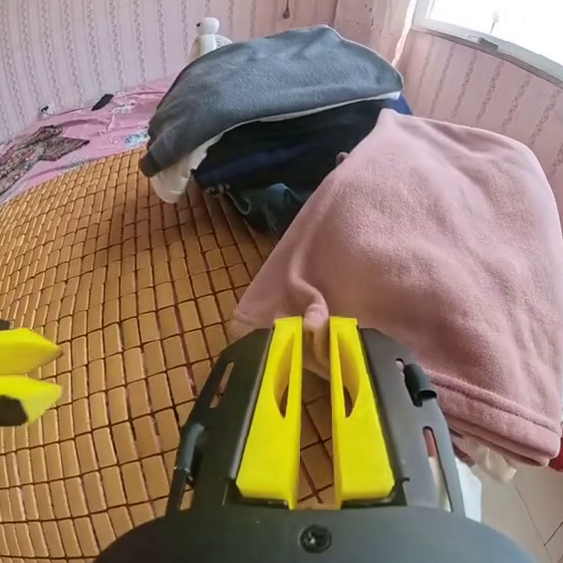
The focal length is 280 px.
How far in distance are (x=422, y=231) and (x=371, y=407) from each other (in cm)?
12.5

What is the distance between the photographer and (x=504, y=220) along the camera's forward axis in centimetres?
16.0

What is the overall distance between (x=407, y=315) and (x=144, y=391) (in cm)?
24.5

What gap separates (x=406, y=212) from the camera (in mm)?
164

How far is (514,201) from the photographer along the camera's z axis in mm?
163

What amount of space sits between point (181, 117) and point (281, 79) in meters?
0.11

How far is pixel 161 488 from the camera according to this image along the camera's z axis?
18.6 centimetres

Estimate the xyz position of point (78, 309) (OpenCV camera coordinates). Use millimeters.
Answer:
(-263, 27, 309)

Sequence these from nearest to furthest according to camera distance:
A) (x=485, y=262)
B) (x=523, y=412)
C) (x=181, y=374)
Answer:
(x=523, y=412) < (x=485, y=262) < (x=181, y=374)

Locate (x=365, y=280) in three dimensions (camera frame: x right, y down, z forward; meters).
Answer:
(0.046, -0.001, 0.151)

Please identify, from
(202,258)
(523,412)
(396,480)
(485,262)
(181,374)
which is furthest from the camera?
(202,258)

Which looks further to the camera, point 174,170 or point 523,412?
point 174,170

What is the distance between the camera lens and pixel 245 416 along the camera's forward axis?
71mm

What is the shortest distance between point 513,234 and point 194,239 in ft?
1.20

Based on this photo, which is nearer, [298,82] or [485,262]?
[485,262]

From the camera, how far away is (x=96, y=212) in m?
0.45

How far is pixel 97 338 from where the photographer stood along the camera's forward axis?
28.2cm

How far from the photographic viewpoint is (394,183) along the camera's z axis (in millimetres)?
175

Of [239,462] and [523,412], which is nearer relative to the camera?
[239,462]

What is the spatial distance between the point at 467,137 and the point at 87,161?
0.80m

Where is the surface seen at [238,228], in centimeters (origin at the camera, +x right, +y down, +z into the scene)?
(-6.1, -7.5, 39.5)

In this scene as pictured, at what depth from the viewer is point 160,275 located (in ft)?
1.12

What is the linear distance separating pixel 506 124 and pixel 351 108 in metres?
0.88
